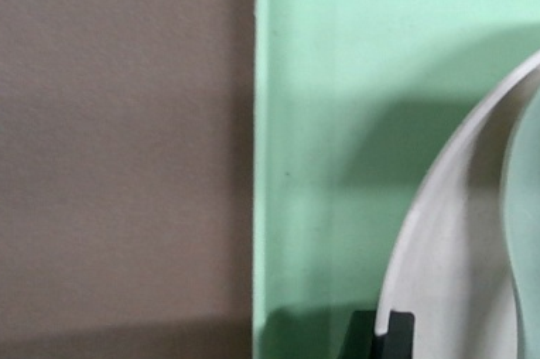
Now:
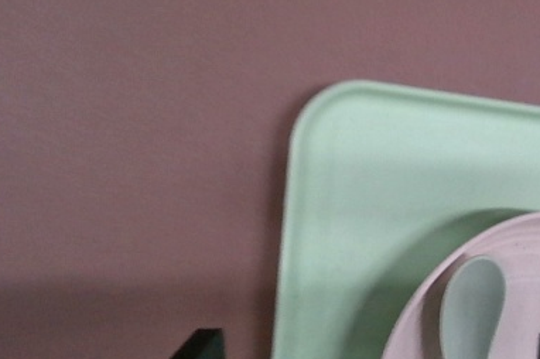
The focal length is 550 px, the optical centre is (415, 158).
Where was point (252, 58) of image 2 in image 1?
out of view
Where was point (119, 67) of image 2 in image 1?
out of view
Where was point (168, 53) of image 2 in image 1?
out of view
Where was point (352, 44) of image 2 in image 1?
out of view
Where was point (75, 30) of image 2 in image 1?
out of view
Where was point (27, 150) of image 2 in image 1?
out of view
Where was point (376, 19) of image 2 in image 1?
out of view
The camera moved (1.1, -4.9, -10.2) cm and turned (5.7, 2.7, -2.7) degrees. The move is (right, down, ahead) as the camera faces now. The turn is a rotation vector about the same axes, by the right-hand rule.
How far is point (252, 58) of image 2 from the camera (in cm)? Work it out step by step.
In image 1: out of view, so can't triangulate
Estimated depth ≈ 25.4 cm
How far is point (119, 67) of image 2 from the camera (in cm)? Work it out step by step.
In image 1: out of view, so can't triangulate
Estimated depth ≈ 23.2 cm
